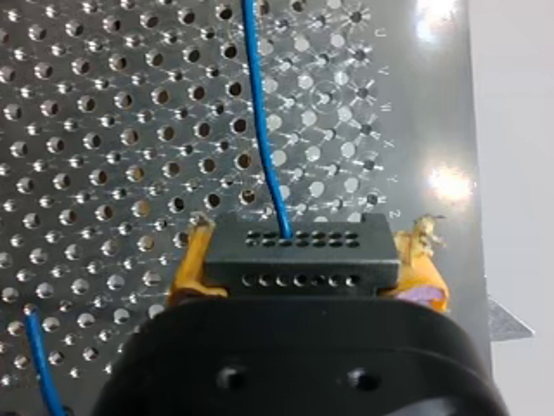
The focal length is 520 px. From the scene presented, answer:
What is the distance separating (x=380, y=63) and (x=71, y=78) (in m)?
0.174

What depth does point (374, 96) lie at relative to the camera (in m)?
0.302

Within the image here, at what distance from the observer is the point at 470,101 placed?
11.96 inches

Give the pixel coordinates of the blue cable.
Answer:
(260,111)

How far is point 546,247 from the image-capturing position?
320mm

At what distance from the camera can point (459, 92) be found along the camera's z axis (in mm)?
303

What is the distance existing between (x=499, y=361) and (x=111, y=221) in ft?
0.840

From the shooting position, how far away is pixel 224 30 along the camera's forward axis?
0.299 m

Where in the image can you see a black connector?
[298,255]

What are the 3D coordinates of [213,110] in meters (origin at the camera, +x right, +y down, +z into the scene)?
(-0.035, -0.055, 0.296)

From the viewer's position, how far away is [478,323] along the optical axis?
31.6cm

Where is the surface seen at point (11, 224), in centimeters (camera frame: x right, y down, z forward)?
(-14.9, 0.9, 30.2)

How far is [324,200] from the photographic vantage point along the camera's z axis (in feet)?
0.998

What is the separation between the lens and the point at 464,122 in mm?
304

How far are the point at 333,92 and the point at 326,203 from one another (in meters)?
0.064

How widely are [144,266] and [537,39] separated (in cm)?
26.6
